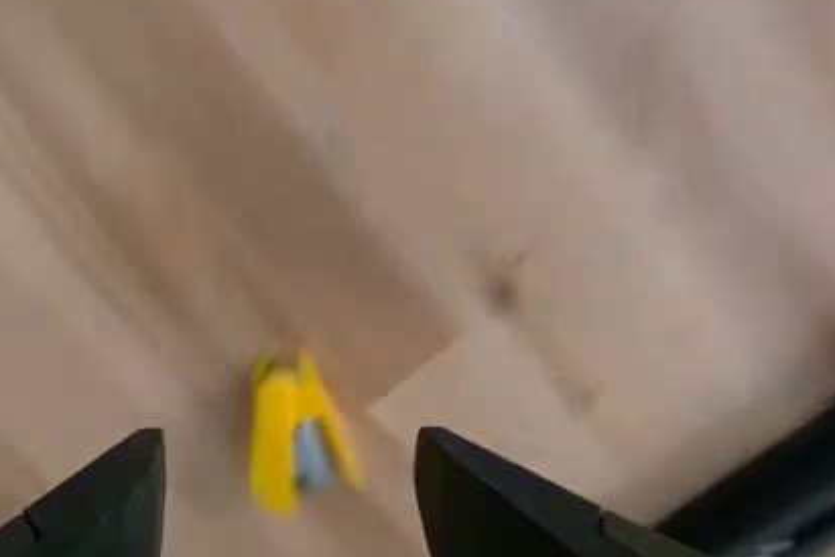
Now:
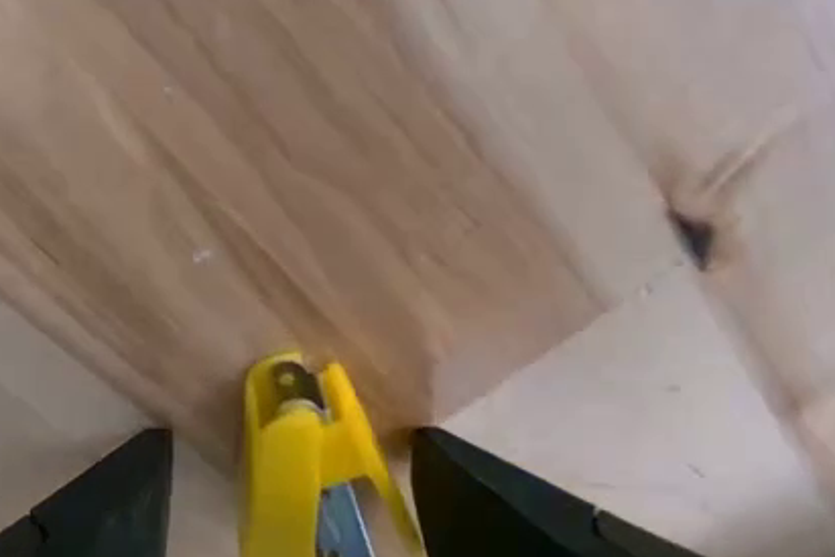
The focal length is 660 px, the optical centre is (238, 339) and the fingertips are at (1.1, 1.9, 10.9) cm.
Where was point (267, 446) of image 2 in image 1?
[261, 398]
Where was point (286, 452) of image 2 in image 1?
[273, 403]
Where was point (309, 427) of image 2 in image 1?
[287, 385]
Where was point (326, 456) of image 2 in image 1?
[297, 406]
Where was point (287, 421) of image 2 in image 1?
[278, 385]
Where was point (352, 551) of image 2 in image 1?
[315, 473]
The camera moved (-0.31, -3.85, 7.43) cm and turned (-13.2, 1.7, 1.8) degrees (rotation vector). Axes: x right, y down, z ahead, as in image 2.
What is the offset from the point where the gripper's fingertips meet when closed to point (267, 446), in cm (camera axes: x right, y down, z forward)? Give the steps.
In image 1: (261, 398)
Lens distortion: small
Without the rotation = (261, 398) rotated by (13.2, -1.7, -1.8) degrees = (241, 245)
Disparity in y = 245 - 446 = -201 px
Pixels from centre = 245 - 339 = -94 px
Depth = (focal length × move down - pixels from centre × move ahead) / disparity = (660 × (-3.85) - (-94) × 7.43) / (-201) = (-2541 - (-698.42)) / (-201) = -1842.58 / (-201) = 9.2 cm
Right of the camera = (x - centre x) × depth / focal length = (267 - 238) × 9.2 / 660 = 0.4 cm
Down from the camera = (y - centre y) × depth / focal length = (446 - 339) × 9.2 / 660 = 1.5 cm
From the fingertips = (right, down, depth) - fingertips = (0.4, 1.5, 9.2) - (1.1, 1.9, 10.9) = (-0.7, -0.4, -1.7) cm
Would the fingertips close on that exact spot? yes
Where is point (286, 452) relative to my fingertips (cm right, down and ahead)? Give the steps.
In image 1: (273, 403)
Lens distortion: small
Without the rotation = (273, 403) rotated by (13.2, -1.7, -1.8) degrees = (253, 249)
Disparity in y = 249 - 452 = -203 px
Pixels from centre = 249 - 339 = -90 px
Depth = (focal length × move down - pixels from centre × move ahead) / disparity = (660 × (-3.85) - (-90) × 7.43) / (-203) = (-2541 - (-668.7)) / (-203) = -1872.3 / (-203) = 9.2 cm
Right of the camera = (x - centre x) × depth / focal length = (286 - 238) × 9.2 / 660 = 0.7 cm
Down from the camera = (y - centre y) × depth / focal length = (452 - 339) × 9.2 / 660 = 1.6 cm
From the fingertips = (right, down, depth) - fingertips = (0.7, 1.6, 9.2) - (1.1, 1.9, 10.9) = (-0.4, -0.3, -1.7) cm
Would the fingertips close on that exact spot? yes
